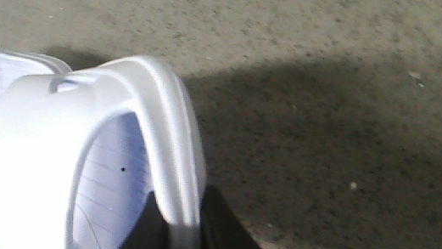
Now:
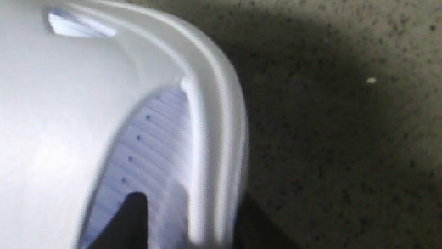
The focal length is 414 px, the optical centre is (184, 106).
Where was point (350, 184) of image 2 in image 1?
[209, 90]
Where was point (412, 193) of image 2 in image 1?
[233, 80]
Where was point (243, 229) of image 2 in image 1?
on the gripper
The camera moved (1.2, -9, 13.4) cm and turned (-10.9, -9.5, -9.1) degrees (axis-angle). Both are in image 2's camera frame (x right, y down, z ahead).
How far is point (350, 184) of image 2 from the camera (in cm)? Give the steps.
In image 1: (209, 90)
Lens distortion: small
Without the rotation = (209, 90) rotated by (10.9, 9.5, 9.1) degrees = (290, 18)
Shift in y = 18 - 184 = -166 px
Pixels from centre = 18 - 106 = -88 px
Depth = (focal length * move down - pixels from centre * move ahead) / shift = (414 * (-9) - (-88) * 13.4) / (-166) = (-3726 - (-1179.2)) / (-166) = -2546.8 / (-166) = 15.3 cm
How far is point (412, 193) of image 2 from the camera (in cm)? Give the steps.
In image 1: (233, 80)
Lens distortion: small
Without the rotation = (233, 80) rotated by (10.9, 9.5, 9.1) degrees = (317, 11)
Shift in y = 11 - 193 = -182 px
Pixels from centre = 11 - 106 = -95 px
Depth = (focal length * move down - pixels from centre * move ahead) / shift = (414 * (-9) - (-95) * 13.4) / (-182) = (-3726 - (-1273)) / (-182) = -2453 / (-182) = 13.5 cm
